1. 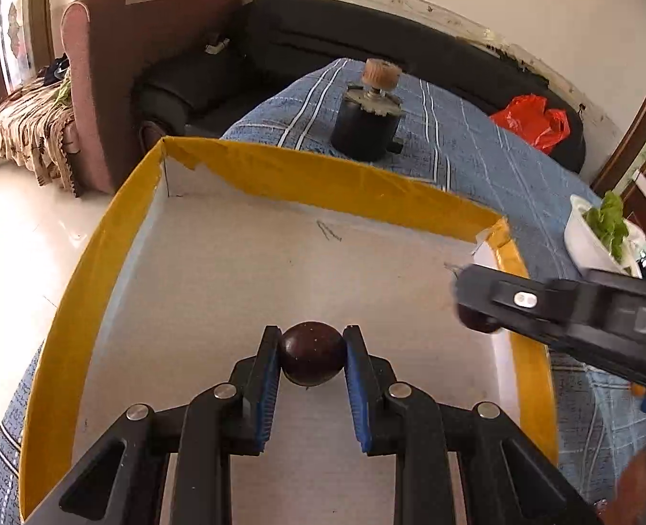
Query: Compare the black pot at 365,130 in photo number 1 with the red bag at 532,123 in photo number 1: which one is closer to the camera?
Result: The black pot sits closer.
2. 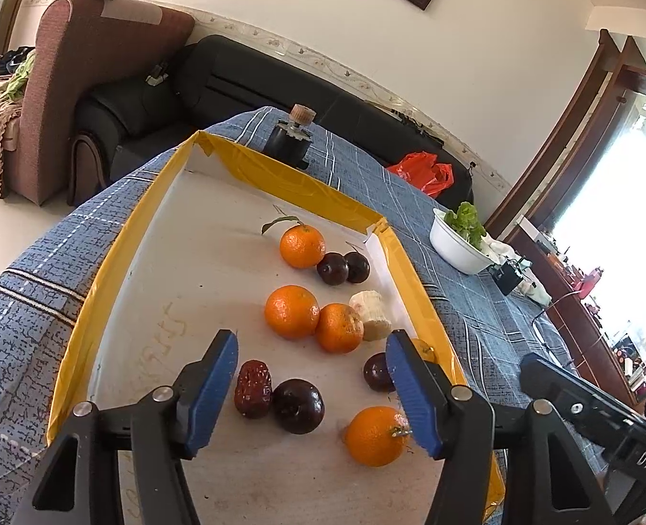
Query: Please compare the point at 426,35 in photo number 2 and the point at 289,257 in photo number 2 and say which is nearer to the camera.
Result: Pretty sure it's the point at 289,257 in photo number 2.
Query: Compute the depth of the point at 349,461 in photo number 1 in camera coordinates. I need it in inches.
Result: It's 4.5 inches away.
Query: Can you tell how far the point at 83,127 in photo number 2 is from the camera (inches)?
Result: Its depth is about 31.5 inches.
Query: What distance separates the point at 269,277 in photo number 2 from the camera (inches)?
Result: The depth is 8.5 inches.
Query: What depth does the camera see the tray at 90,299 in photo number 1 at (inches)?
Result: About 3.9 inches.
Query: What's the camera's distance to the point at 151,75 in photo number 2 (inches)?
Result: Somewhere near 41.2 inches.
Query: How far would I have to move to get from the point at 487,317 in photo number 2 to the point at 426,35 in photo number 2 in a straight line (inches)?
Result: approx 66.8 inches
